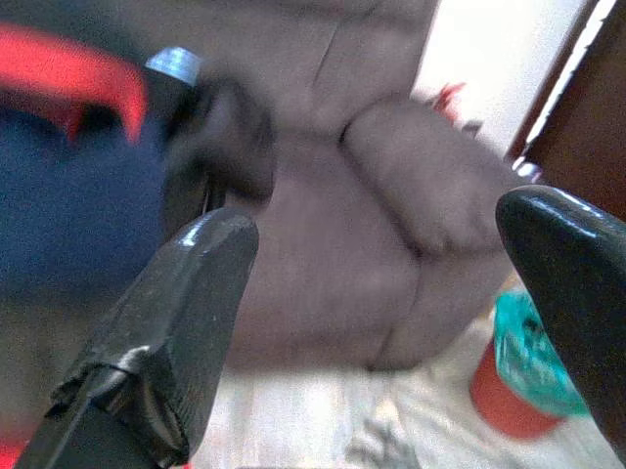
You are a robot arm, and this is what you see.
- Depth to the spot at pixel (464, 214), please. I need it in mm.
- 693 millimeters
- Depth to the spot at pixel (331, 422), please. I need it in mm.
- 856 millimeters
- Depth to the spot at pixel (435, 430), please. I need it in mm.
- 890 millimeters
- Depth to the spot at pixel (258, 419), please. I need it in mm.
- 831 millimeters
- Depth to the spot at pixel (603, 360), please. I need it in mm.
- 69 millimeters
